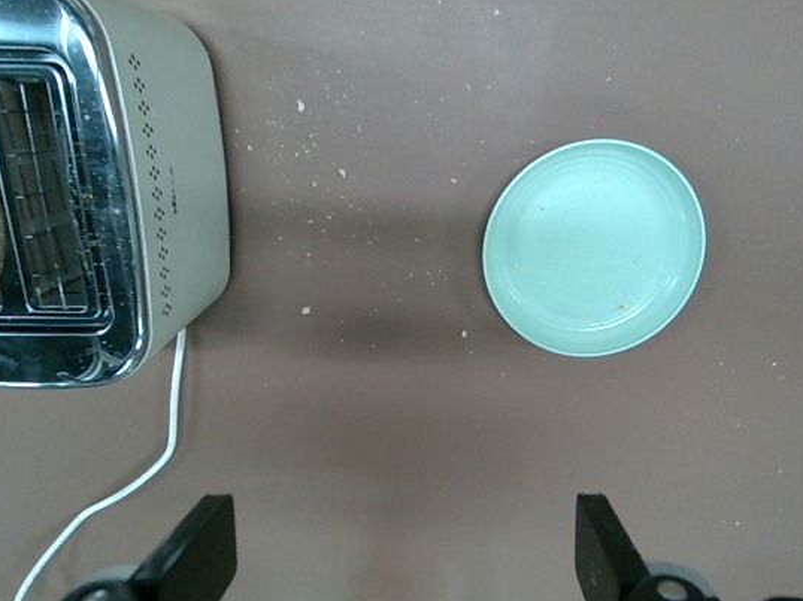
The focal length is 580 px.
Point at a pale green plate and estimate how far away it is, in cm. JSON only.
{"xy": [596, 246], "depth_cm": 53.2}
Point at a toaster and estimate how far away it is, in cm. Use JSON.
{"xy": [172, 209], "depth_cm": 39.0}
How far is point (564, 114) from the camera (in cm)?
50.0
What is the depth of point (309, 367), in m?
0.57
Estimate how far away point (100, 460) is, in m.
0.59
